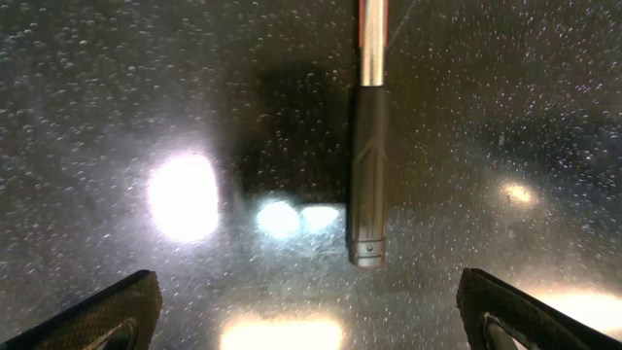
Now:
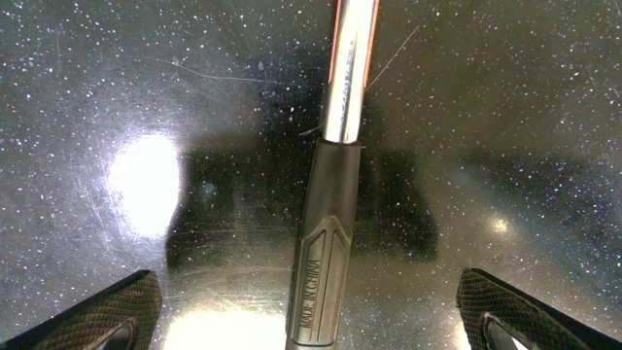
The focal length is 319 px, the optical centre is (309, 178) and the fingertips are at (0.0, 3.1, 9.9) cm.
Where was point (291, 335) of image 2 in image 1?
[352, 237]
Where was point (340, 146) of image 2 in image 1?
[373, 88]
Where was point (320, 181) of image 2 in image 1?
[362, 116]
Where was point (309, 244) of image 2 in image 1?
[360, 162]
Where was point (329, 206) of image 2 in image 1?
[371, 132]
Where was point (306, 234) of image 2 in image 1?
[357, 156]
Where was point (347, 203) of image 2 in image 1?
[382, 130]
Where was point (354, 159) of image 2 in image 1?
[383, 99]
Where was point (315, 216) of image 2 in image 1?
[362, 141]
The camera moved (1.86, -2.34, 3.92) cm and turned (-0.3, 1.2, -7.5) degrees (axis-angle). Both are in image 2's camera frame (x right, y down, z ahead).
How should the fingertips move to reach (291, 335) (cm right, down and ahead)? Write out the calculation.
In image 1: (352, 237)
Lens distortion: small
Without the rotation = (352, 237) rotated by (0.3, -1.2, 7.5) degrees = (337, 240)
Parallax in y = 240 - 335 = -95 px
Pixels from centre = 240 - 178 = 62 px
Depth = (focal length · move down - pixels from centre · move ahead) / parallax = (319 · (-2.34) - 62 · 3.92) / (-95) = (-746.46 - 243.04) / (-95) = -989.5 / (-95) = 10.4 cm
Right of the camera = (x - centre x) · depth / focal length = (291 - 309) · 10.4 / 319 = -0.6 cm
Down from the camera = (y - centre y) · depth / focal length = (335 - 178) · 10.4 / 319 = 5.1 cm
From the fingertips = (right, down, depth) - fingertips = (-0.6, 5.1, 10.4) - (0.0, 3.1, 9.9) = (-0.6, 2.0, 0.5) cm
Between the fingers? no
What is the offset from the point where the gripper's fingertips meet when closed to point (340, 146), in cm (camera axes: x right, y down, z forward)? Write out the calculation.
In image 1: (373, 88)
Lens distortion: small
Without the rotation = (373, 88) rotated by (0.3, -1.2, 7.5) degrees = (377, 95)
Parallax in y = 95 - 146 = -51 px
Pixels from centre = 95 - 178 = -83 px
Depth = (focal length · move down - pixels from centre · move ahead) / parallax = (319 · (-2.34) - (-83) · 3.92) / (-51) = (-746.46 - (-325.36)) / (-51) = -421.1 / (-51) = 8.3 cm
Right of the camera = (x - centre x) · depth / focal length = (340 - 309) · 8.3 / 319 = 0.8 cm
Down from the camera = (y - centre y) · depth / focal length = (146 - 178) · 8.3 / 319 = -0.8 cm
From the fingertips = (right, down, depth) - fingertips = (0.8, -0.8, 8.3) - (0.0, 3.1, 9.9) = (0.8, -3.9, -1.6) cm
Between the fingers? no
